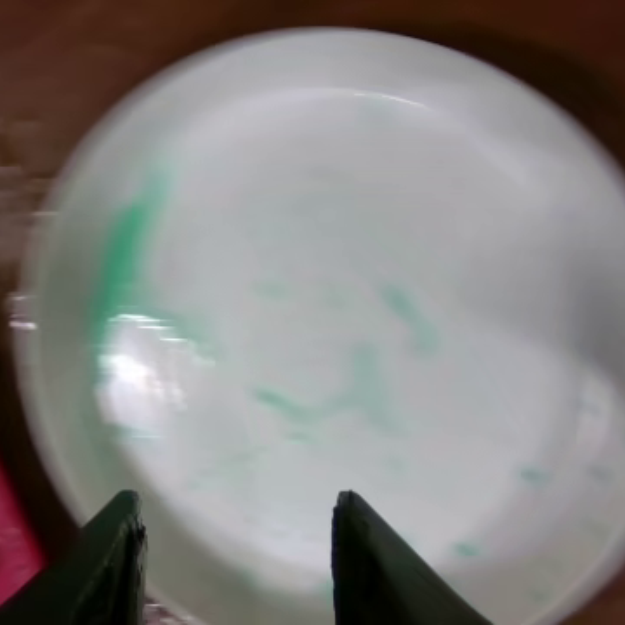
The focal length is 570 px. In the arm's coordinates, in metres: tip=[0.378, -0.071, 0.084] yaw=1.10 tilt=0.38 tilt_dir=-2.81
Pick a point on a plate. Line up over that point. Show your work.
Plate: pixel (353, 302)
Where the gripper would land: (315, 378)
Gap right in the image ≈ 0.011 m
Gap up in the image ≈ 0.025 m
Image right, in the arm's axes = (cos(yaw), sin(yaw)) = (cos(1.10), sin(1.10)) = (0.454, 0.891)
Image up, in the arm's axes = (-sin(yaw), cos(yaw)) = (-0.891, 0.454)
Move = gap right * image right + gap up * image up = 0.011 * (0.454, 0.891) + 0.025 * (-0.891, 0.454) = (-0.017, 0.021) m
Goal = tip + move = (0.378, -0.071) + (-0.017, 0.021) = (0.361, -0.050) m
Distance to move = sqrt((-0.017)^2 + 0.021^2) = 0.027 m
Lined up before the move (within 0.02 m)? 0.027 >= 0.02, so no
